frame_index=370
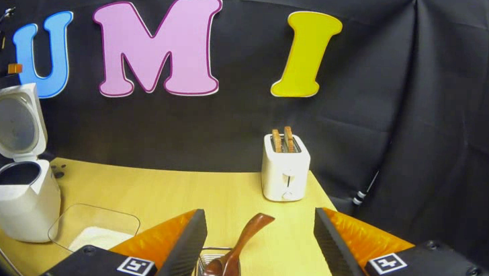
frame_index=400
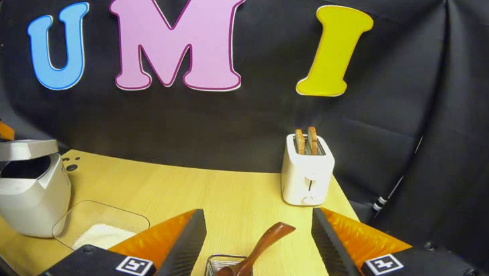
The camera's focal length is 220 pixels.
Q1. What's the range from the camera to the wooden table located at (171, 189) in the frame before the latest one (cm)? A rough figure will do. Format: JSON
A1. {"answer_cm": 66}

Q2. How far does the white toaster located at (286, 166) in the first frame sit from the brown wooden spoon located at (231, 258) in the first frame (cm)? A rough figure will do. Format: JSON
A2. {"answer_cm": 31}

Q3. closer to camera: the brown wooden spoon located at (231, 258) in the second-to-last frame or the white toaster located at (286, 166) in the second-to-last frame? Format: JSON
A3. {"answer": "brown wooden spoon"}

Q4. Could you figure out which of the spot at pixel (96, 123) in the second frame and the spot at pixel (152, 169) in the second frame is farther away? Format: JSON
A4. {"answer": "spot at pixel (152, 169) in the second frame"}

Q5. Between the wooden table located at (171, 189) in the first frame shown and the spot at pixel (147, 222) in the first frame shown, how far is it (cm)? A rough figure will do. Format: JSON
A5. {"answer_cm": 17}

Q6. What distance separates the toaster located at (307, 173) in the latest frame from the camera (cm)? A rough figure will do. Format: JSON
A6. {"answer_cm": 52}

